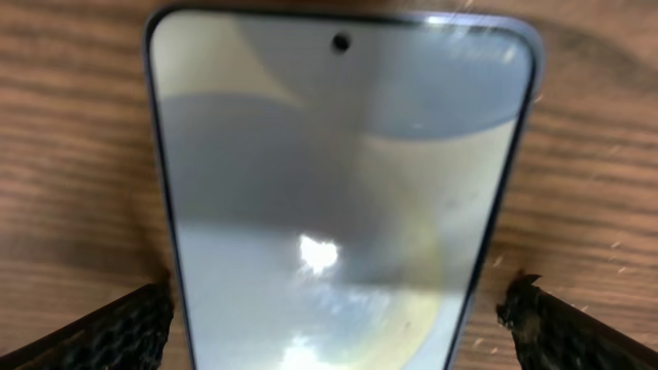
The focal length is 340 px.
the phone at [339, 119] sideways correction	0.3 cm to the right
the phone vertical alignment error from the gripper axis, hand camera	5.2 cm up
